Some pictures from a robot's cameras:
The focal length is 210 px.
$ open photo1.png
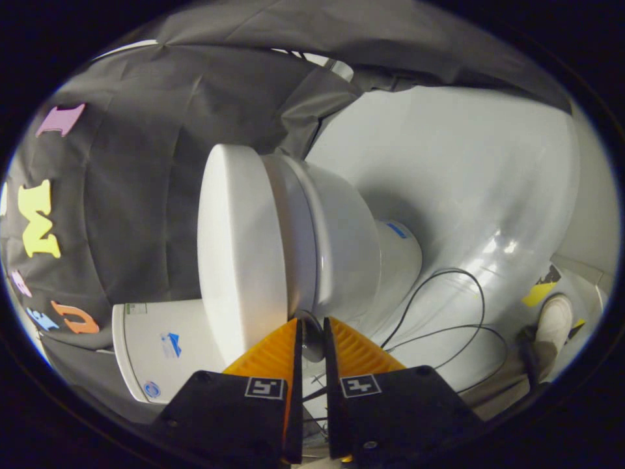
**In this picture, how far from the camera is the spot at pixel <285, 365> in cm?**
8.3

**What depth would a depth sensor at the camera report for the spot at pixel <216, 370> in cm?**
34.7

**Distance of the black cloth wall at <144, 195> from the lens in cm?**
68.7

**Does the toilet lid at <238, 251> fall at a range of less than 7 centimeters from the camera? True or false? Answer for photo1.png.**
false

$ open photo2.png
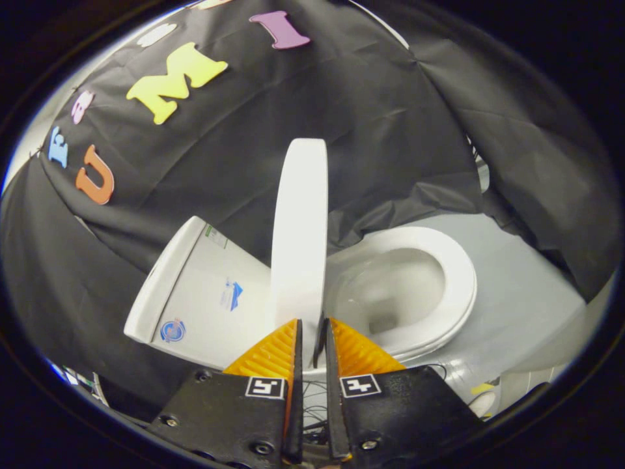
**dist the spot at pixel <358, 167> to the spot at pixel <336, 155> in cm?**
13.1

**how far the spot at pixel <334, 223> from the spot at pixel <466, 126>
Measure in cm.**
92.1

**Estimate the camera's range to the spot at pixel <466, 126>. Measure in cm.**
56.8

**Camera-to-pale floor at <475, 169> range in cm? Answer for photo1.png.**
33.7

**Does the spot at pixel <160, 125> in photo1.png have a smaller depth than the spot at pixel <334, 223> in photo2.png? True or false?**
true

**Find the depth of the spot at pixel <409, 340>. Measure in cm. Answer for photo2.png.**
30.4

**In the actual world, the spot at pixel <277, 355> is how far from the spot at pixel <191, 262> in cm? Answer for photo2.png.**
38.3

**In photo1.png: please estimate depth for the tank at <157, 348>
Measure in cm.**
32.1

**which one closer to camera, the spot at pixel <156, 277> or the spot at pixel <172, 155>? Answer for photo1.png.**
spot at pixel <172, 155>

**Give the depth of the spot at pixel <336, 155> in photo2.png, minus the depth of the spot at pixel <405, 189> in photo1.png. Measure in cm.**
43.2

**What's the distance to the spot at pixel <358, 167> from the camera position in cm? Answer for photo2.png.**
97.2

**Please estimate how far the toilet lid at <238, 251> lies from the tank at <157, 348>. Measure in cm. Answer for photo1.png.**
49.2

